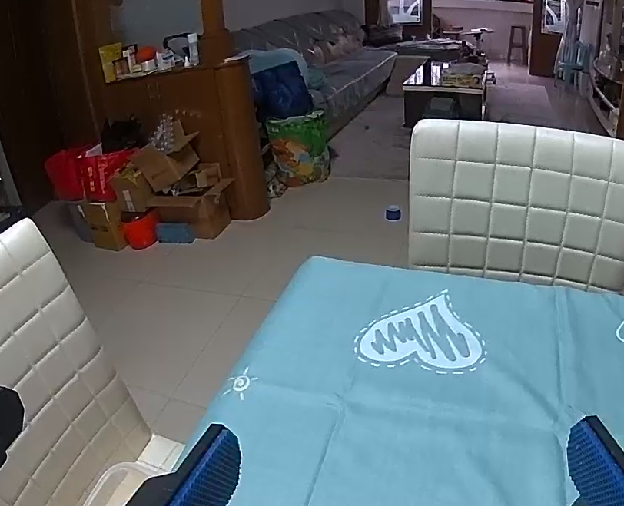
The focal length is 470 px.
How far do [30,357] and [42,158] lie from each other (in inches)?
131.13

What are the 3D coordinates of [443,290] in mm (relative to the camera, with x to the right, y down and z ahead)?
(190, 54, 669)

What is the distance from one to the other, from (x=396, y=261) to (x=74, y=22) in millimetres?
2195

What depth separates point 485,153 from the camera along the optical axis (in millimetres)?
702

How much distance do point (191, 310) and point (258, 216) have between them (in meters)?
0.790

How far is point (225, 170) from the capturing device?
2455mm

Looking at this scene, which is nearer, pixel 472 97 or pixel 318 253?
pixel 318 253

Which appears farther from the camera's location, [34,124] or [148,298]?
[34,124]

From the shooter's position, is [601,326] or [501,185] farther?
[501,185]

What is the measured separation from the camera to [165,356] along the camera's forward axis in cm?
176.2

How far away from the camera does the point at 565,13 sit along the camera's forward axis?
177.19 inches

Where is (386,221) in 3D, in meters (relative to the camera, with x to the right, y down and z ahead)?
(0.374, -0.162, 2.385)

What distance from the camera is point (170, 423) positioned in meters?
1.483

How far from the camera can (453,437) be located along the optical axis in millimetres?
456

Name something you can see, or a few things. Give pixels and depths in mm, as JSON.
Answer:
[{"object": "blue tablecloth", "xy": [480, 467], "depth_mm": 419}]

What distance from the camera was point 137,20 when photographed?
2.357 m

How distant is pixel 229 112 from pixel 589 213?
1.947 meters

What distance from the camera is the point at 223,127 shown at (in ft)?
7.634
